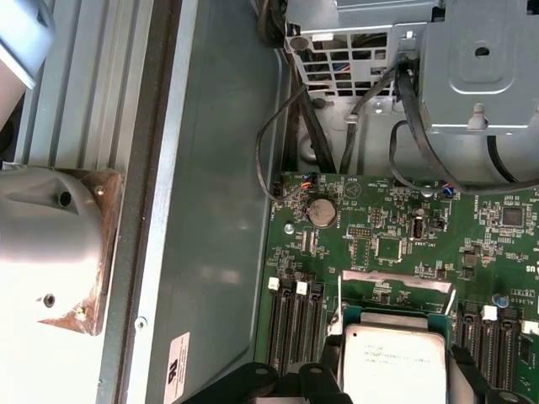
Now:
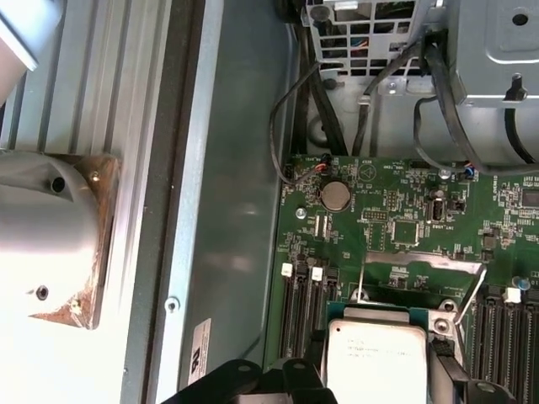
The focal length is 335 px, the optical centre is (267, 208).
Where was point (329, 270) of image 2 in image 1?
[314, 285]
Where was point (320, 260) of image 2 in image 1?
[307, 274]
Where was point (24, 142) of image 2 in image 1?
[36, 157]
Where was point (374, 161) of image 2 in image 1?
[359, 179]
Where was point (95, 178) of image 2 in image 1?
[100, 192]
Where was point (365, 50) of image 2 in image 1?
[348, 74]
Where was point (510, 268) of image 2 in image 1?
[491, 286]
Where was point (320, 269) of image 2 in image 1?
[305, 284]
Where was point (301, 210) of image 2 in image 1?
[289, 226]
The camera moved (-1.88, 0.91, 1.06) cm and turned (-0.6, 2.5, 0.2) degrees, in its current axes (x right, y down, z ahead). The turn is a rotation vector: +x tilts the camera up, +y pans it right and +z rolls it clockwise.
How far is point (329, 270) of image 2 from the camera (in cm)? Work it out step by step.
Match in image 1: (314, 285)
Lens distortion: small
Corrected for the turn = (314, 285) rotated by (0.6, -2.5, -0.2) degrees = (299, 281)
Parallax in x = 299 - 329 = -30 px
Pixels from centre = 299 - 267 = 32 px
Depth = (focal length * move right - pixels from centre * move ahead) / parallax = (335 * (-1.88) - 32 * 1.06) / (-30) = (-629.8 - 33.92) / (-30) = -663.72 / (-30) = 22.1 cm
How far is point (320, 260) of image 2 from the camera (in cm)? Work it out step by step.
Match in image 1: (307, 274)
Lens distortion: small
Corrected for the turn = (307, 274) rotated by (0.6, -2.5, -0.2) degrees = (292, 270)
Parallax in x = 292 - 320 = -28 px
Pixels from centre = 292 - 267 = 25 px
Depth = (focal length * move right - pixels from centre * move ahead) / parallax = (335 * (-1.88) - 25 * 1.06) / (-28) = (-629.8 - 26.5) / (-28) = -656.3 / (-28) = 23.4 cm
